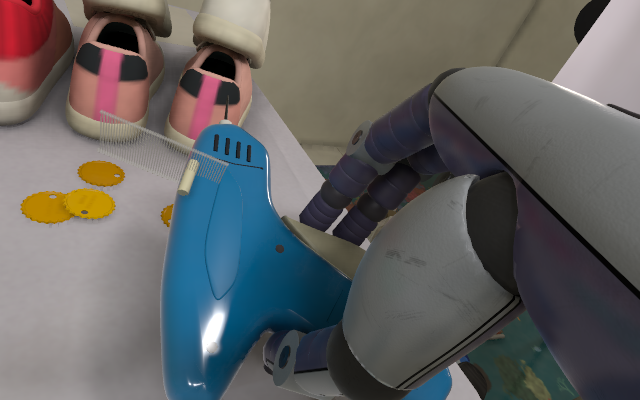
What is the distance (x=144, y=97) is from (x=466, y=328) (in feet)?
1.031

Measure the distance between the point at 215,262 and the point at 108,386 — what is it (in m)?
0.086

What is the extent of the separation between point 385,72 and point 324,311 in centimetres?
180.6

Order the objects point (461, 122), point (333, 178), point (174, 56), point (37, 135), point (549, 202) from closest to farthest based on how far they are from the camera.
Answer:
point (549, 202)
point (461, 122)
point (333, 178)
point (37, 135)
point (174, 56)

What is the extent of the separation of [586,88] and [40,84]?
31.72 inches

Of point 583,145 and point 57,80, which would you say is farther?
point 57,80

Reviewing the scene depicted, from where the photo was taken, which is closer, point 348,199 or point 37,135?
point 348,199

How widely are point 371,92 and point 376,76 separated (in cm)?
7.7

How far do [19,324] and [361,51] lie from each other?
1.691m

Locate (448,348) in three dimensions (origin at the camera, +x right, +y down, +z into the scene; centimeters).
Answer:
(2.7, 3.1, 8.7)

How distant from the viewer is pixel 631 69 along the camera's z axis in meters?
0.674

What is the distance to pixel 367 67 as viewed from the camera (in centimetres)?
178.5

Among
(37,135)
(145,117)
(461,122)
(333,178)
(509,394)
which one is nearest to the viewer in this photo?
(461,122)

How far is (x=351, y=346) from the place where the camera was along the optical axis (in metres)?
0.101

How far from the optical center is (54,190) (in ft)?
0.873

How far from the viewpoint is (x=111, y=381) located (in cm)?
19.0

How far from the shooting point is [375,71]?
71.60 inches

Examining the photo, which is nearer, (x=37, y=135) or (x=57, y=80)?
(x=37, y=135)

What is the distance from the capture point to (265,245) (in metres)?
0.173

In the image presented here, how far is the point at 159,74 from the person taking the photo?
1.338 feet

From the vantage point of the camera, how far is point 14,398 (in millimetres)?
171

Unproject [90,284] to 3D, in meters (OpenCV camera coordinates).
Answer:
(-0.122, 0.045, 0.224)

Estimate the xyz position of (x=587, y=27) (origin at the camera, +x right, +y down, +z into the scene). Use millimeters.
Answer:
(655, -422, 1029)
